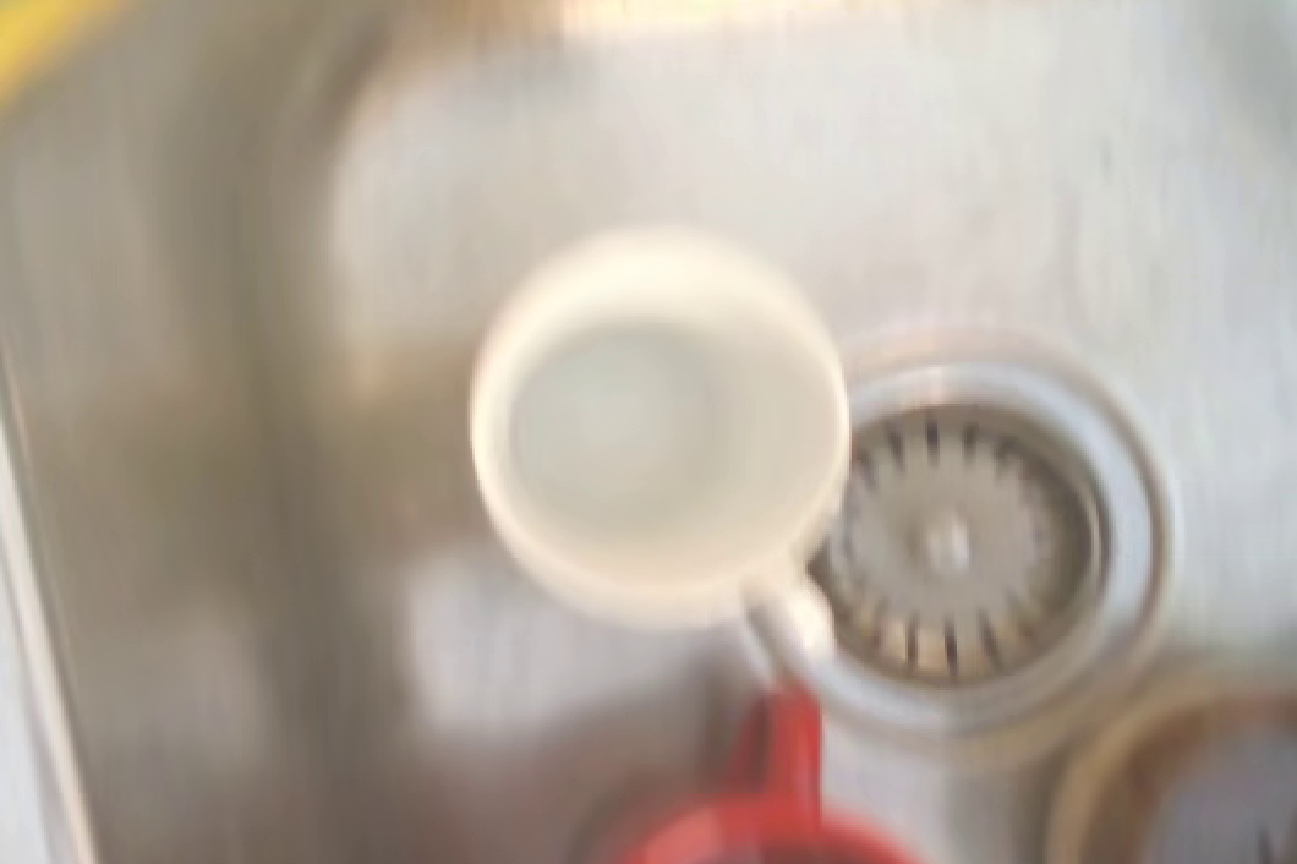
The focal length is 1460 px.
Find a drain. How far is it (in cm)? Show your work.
Position in the image: (965, 551)
Edge pixels: (925, 676), (1004, 413)
Size in the image = √((1004 − 925)² + (676 − 413)²) = 275 px
Real size ≈ 8.0 cm
Distance from the camera = focal length × real size ÷ size in the image = 1460 × 8.0 ÷ 275 = 42.5 cm
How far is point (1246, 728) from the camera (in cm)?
42.2
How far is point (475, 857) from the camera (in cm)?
42.5
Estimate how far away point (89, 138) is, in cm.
40.7
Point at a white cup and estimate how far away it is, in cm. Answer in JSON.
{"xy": [659, 390], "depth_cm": 39.3}
